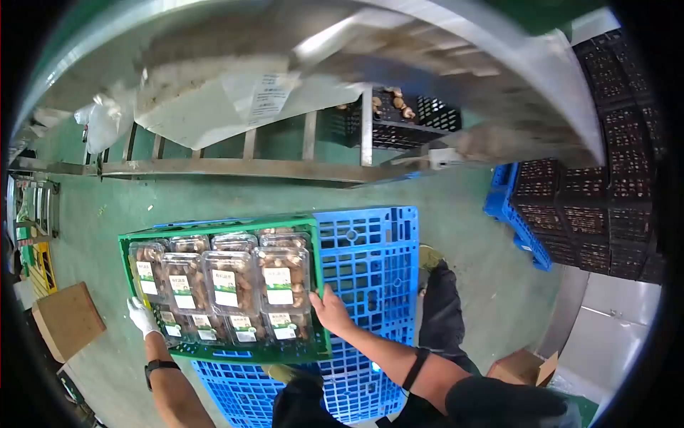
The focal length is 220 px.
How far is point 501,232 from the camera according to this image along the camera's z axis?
1.061 metres

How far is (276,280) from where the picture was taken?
455 mm

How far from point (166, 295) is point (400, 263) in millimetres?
767

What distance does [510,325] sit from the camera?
1305mm

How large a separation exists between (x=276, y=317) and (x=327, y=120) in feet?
2.392

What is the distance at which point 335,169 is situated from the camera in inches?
20.18

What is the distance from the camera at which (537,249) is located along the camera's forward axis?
0.988 metres

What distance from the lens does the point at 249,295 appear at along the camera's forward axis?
0.473 m

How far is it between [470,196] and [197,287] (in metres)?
1.199

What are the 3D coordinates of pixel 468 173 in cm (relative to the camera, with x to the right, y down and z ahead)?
(66.5, -16.8, 96.8)

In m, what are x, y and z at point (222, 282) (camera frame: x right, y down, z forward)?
(-0.263, 0.172, 0.429)

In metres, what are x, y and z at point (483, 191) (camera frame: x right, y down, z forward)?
(0.785, -0.081, 0.995)

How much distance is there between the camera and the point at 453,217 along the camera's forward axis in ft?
3.188

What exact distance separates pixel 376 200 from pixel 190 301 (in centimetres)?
75.2

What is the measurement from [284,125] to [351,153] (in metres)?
0.288

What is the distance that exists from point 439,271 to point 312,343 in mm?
571

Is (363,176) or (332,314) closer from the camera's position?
(332,314)

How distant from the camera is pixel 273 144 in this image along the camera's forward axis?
799mm

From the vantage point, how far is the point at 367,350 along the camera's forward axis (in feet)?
1.218
